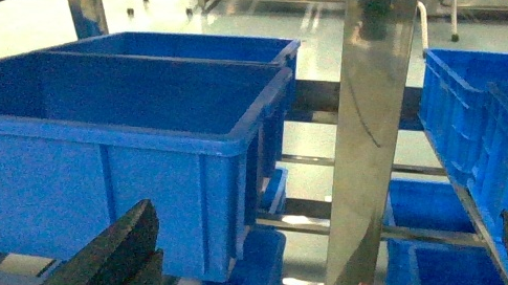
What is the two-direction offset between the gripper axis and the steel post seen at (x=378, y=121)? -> right by 4.2cm and down by 6.4cm
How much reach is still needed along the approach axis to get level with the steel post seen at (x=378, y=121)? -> 15.0cm
